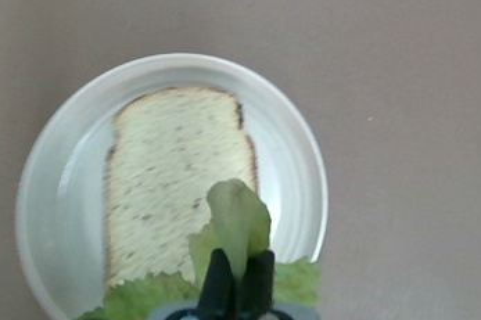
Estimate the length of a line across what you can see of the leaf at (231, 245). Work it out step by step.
Real span ~ 3.0 cm
Endpoints: (220, 181), (238, 280)
Apparent span = sqrt((238 - 220)**2 + (280 - 181)**2) = 101 px
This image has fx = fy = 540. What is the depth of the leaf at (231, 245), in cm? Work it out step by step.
Distance = focal length * real span / apparent span = 540 * 3.0 / 101 = 16.0 cm
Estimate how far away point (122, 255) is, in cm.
34.0
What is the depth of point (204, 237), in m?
0.161
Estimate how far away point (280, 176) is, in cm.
36.2
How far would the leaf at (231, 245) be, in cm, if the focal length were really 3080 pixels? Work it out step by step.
Distance = focal length * real span / apparent span = 3080 * 3.0 / 101 = 91.5 cm
